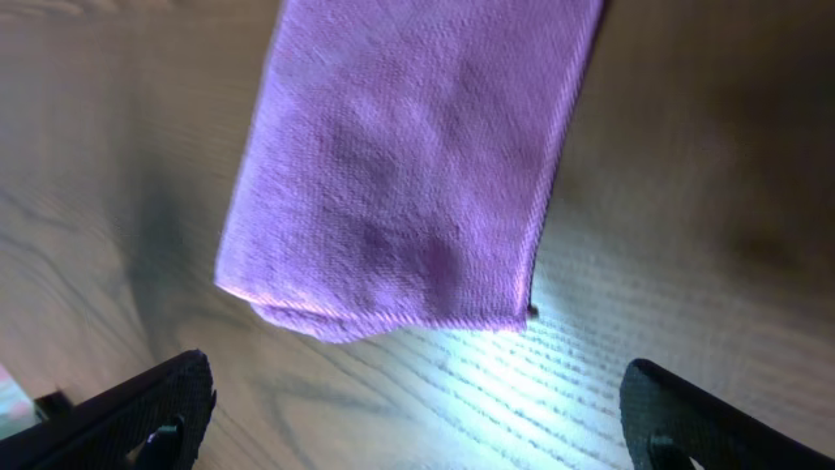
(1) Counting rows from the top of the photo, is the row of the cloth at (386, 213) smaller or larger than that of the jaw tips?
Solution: Smaller
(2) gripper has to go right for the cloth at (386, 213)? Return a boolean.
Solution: False
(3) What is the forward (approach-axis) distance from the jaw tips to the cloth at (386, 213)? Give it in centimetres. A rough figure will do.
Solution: 7 cm
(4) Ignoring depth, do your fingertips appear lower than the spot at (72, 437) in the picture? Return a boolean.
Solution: False
